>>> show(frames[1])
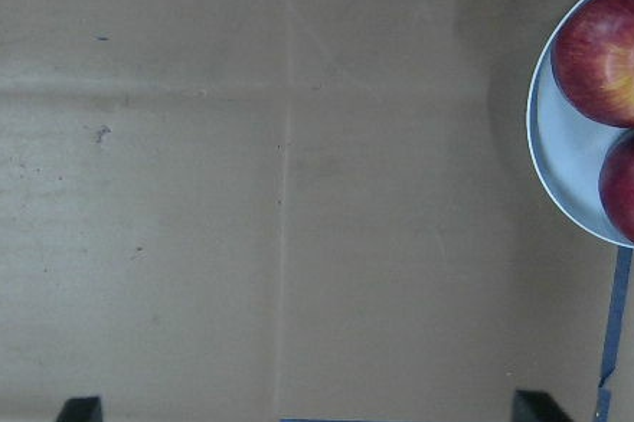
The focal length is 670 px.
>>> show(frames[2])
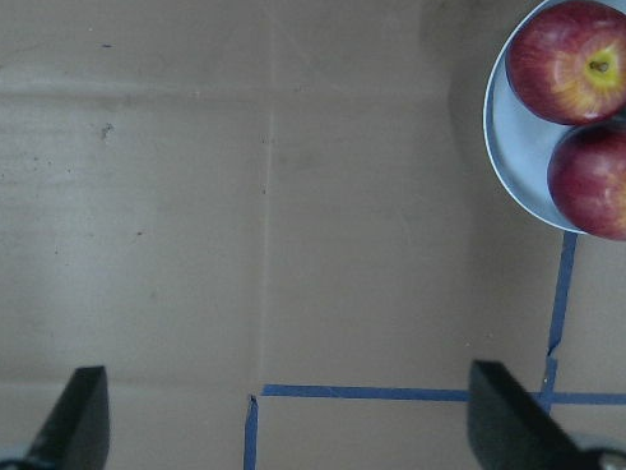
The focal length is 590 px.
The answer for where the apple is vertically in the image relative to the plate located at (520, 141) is up.
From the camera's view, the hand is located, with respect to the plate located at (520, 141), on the left.
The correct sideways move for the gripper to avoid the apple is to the left.
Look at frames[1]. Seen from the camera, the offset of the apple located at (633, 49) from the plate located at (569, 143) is 0.0 in to the right, 1.9 in up and 2.8 in back.
